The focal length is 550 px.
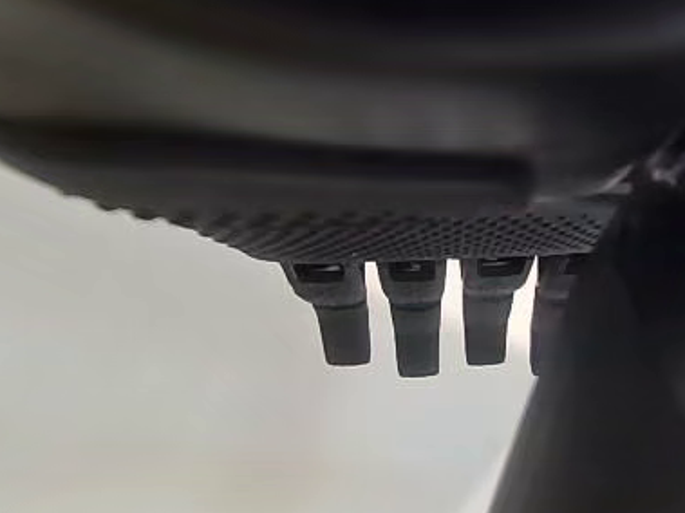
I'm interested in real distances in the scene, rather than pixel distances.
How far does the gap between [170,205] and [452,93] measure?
0.036m

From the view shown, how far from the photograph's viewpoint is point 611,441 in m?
0.056

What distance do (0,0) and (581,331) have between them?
2.45 inches

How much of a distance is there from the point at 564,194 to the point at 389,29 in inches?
1.13

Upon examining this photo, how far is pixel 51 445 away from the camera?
0.206 metres

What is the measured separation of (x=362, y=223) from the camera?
0.244ft

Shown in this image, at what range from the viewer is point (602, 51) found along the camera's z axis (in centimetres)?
4.7

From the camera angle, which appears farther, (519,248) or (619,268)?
(519,248)

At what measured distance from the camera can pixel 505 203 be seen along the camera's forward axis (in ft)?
0.216

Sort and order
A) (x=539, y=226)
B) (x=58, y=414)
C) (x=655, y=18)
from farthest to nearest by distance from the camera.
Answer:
(x=58, y=414), (x=539, y=226), (x=655, y=18)

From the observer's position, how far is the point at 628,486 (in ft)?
0.179

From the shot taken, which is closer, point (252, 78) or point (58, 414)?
point (252, 78)

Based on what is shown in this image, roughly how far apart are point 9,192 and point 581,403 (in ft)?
0.682

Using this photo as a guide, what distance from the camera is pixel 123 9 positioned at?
50 millimetres

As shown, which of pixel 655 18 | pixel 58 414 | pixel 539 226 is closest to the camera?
pixel 655 18

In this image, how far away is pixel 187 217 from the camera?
7.4 cm

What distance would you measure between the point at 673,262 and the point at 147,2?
0.173 feet

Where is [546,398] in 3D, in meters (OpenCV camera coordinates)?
(0.026, 0.018, 0.066)

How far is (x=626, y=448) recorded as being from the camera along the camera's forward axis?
55 mm

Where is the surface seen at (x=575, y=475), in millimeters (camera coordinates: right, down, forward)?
(27, 26, 60)

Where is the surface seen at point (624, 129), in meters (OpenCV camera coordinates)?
(0.028, -0.013, 0.053)

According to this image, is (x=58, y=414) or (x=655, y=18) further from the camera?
(x=58, y=414)
